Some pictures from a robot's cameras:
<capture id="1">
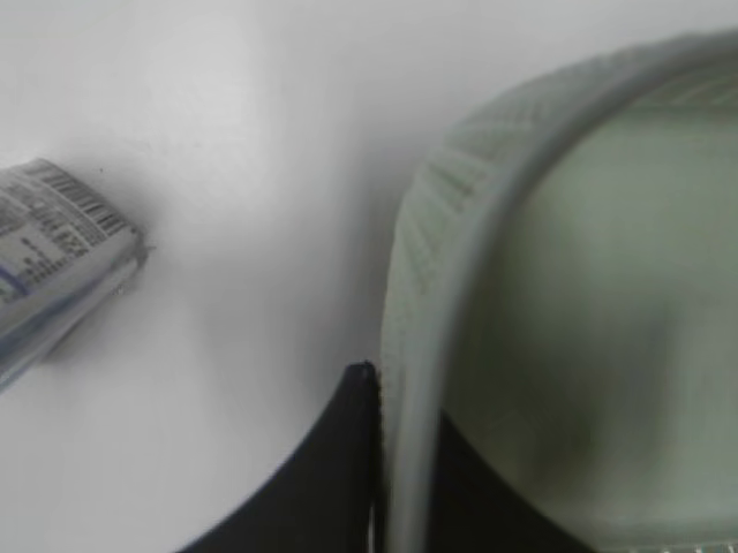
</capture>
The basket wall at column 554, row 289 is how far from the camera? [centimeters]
17.5 cm
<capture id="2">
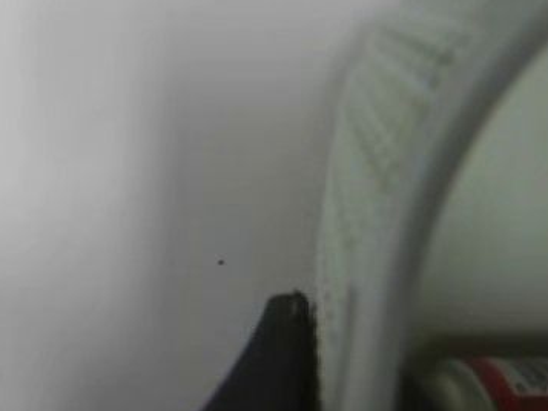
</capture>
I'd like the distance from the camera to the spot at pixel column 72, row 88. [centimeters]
16.9 cm
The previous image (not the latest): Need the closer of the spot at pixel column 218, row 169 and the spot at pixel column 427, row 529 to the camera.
the spot at pixel column 427, row 529
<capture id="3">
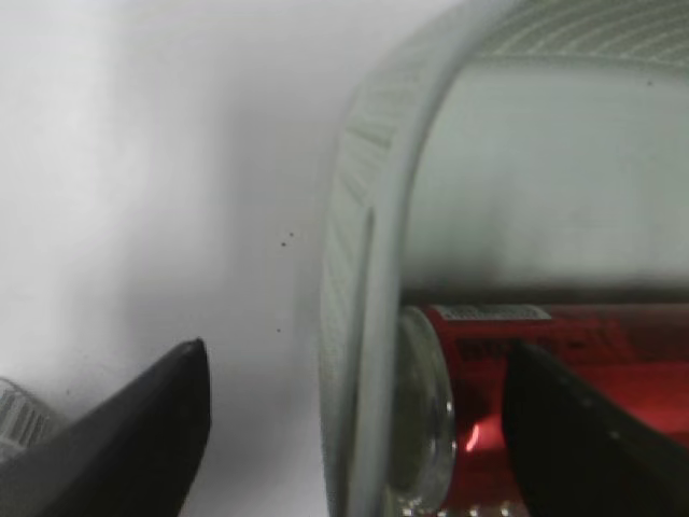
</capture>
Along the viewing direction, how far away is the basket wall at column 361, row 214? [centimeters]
17.0 cm
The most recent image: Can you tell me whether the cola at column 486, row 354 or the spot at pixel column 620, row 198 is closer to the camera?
the cola at column 486, row 354
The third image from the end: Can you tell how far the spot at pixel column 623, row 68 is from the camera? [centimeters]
18.5 cm
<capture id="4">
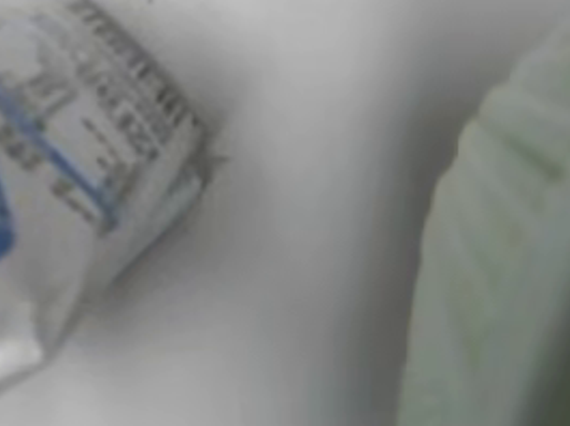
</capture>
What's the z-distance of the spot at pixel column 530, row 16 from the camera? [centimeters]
18.6 cm
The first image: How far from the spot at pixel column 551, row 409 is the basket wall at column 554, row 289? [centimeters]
4.1 cm
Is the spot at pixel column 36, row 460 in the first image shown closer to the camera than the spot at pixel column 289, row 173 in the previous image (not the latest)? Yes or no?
no
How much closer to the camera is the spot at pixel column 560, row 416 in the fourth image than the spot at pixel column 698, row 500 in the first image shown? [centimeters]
3.2 cm
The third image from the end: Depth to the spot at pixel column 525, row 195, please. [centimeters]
17.1 cm
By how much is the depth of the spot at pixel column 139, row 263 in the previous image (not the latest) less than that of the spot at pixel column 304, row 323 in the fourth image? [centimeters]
4.3 cm
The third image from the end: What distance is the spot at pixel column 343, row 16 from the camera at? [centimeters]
17.6 cm
